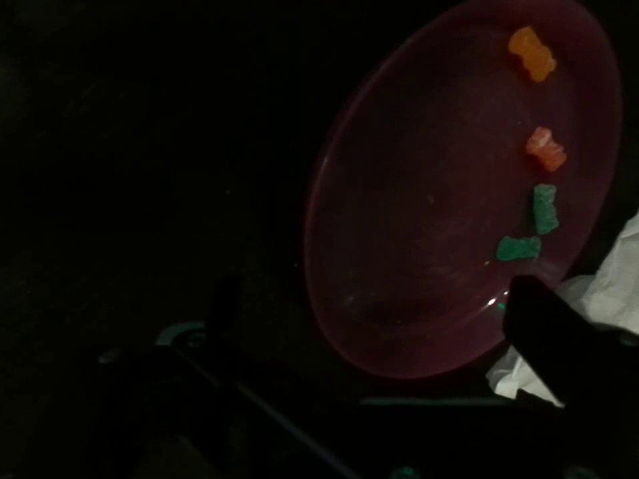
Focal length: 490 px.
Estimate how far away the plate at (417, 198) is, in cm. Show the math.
True span ≈ 17.9 cm
Edge pixels: (326, 338), (599, 25)
Apparent span = √((599 − 326)² + (338 − 25)²) = 415 px
Depth = focal length × true span / apparent span = 490 × 17.9 / 415 = 21.1 cm
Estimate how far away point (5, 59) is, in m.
0.140
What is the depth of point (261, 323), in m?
0.220
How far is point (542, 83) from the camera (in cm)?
23.5
